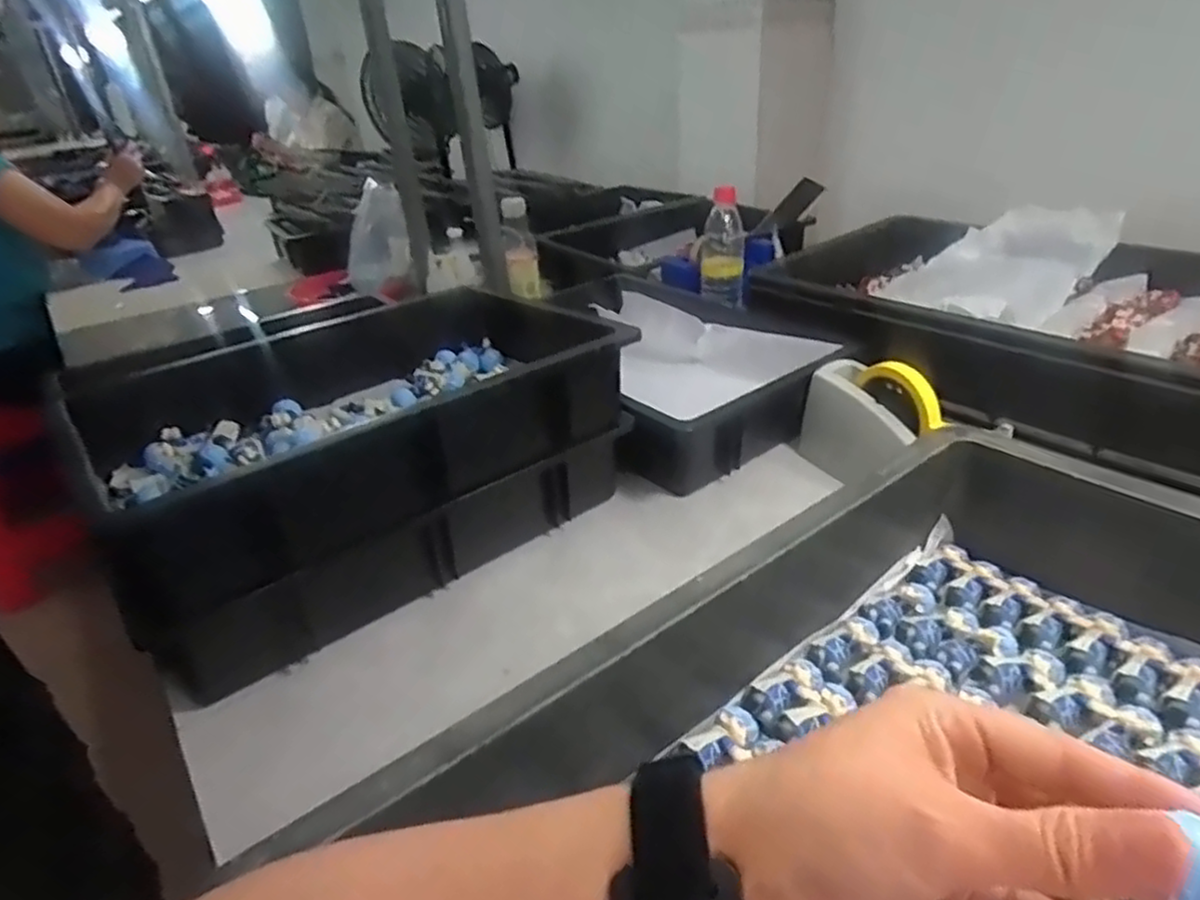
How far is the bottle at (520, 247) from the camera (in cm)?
127.4
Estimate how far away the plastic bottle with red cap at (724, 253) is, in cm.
110.0
